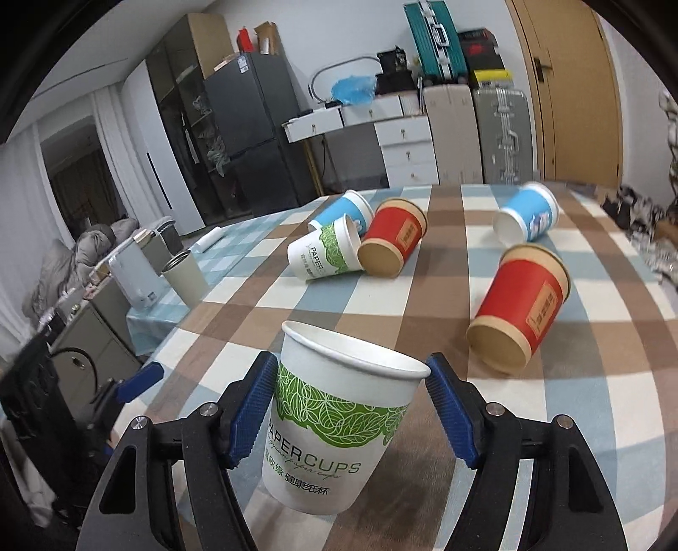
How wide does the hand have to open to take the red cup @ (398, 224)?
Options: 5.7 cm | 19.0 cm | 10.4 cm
5.7 cm
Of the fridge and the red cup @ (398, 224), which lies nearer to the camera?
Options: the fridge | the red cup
the red cup
